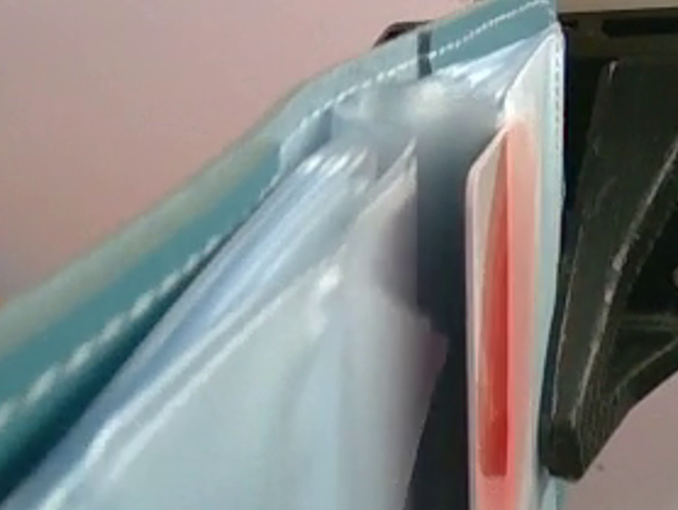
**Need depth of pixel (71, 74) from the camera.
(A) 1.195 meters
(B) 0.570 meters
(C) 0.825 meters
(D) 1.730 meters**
(C) 0.825 meters

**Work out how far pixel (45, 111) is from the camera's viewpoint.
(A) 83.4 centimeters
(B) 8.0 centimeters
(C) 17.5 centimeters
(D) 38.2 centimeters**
(A) 83.4 centimeters

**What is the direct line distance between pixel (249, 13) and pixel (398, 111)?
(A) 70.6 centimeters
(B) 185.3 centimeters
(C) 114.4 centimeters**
(A) 70.6 centimeters

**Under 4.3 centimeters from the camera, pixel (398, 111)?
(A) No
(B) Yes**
(A) No

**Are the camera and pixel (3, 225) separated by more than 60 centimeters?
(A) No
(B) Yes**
(B) Yes

